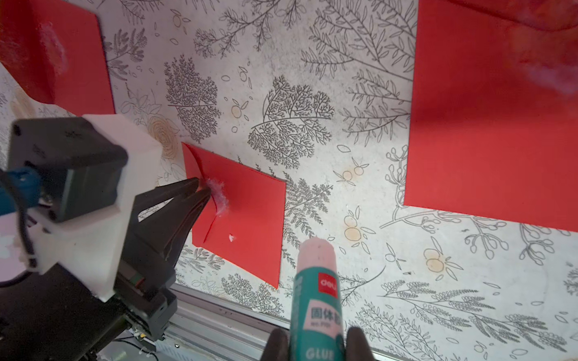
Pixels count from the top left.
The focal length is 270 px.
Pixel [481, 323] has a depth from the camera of 6.5 in.
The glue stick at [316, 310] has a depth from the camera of 3.2 in.
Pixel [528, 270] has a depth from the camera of 5.5 in.
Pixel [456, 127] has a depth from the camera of 5.3 in.
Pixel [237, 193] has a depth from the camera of 9.6 in.
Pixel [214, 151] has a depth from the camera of 9.4 in.
